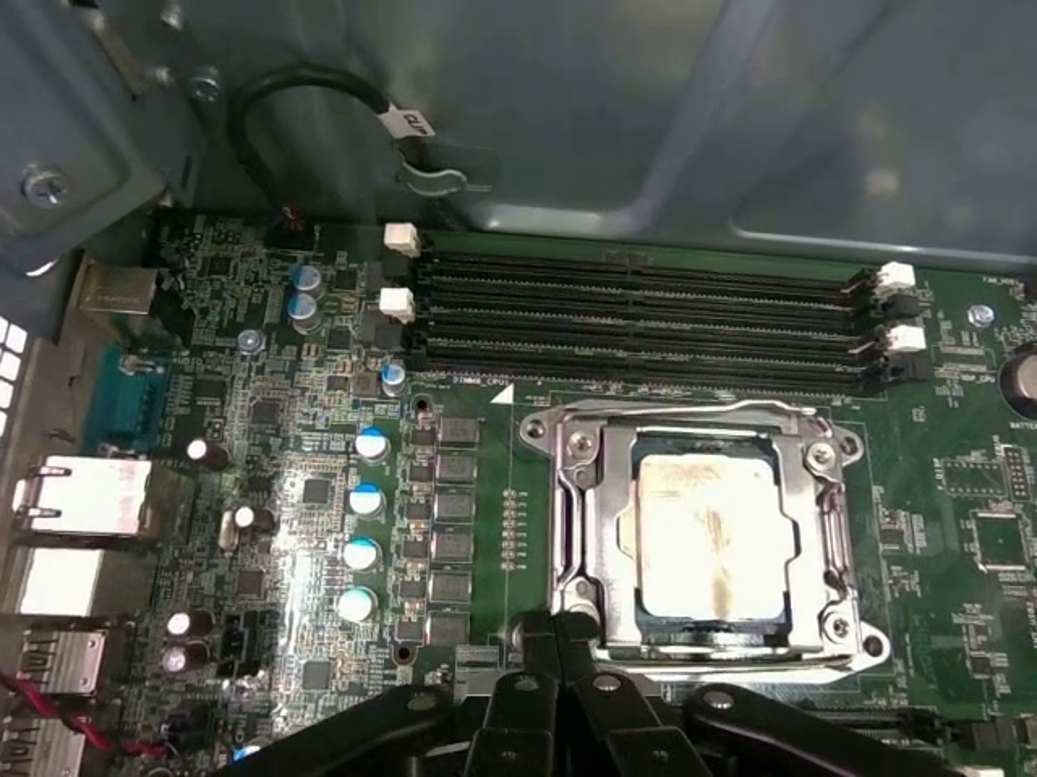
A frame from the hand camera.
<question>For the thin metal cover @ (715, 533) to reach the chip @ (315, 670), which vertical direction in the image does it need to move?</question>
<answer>Down.</answer>
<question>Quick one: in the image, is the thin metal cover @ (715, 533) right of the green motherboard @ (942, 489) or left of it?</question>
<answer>Left.</answer>
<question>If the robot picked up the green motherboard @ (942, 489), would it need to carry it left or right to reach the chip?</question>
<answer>Left.</answer>
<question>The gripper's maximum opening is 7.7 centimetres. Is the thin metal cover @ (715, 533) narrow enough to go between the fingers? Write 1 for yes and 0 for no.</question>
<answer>1</answer>
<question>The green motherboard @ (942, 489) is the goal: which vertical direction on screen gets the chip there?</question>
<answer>Up.</answer>
